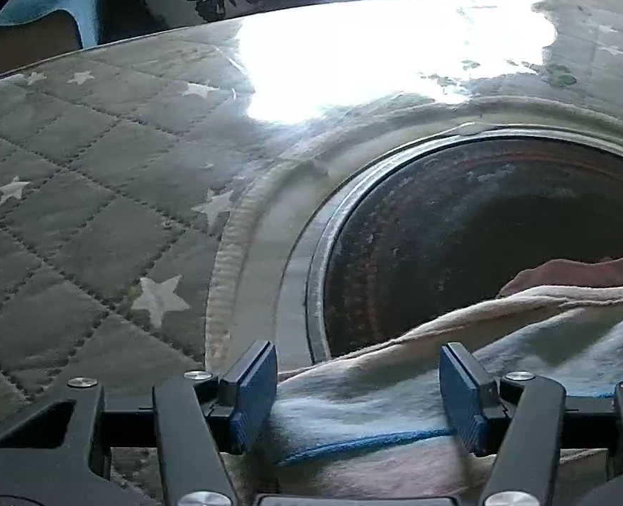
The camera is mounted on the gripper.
(1) Is the spot at column 536, row 482 at less than 1 inch from the camera? (Y/N)
Solution: N
(2) If I'm looking through this camera, how far away is the spot at column 47, row 49? Round it.
Solution: 37 inches
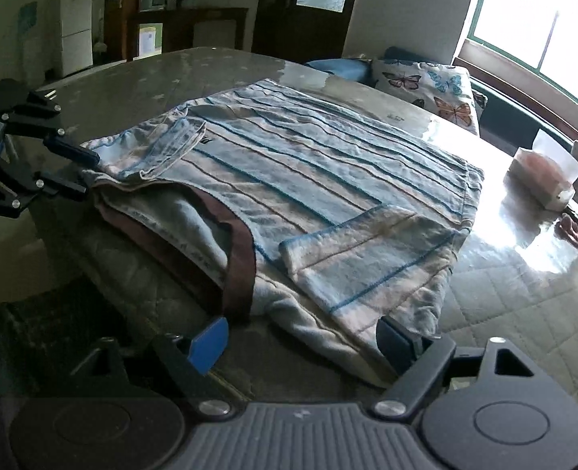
(3) Is the spot at column 533, row 404 at less than 3.2 inches from the camera? (Y/N)
Solution: Y
(4) If I'm looking through this camera, how far away is the spot at column 348, row 89? Round it.
Solution: 24 inches
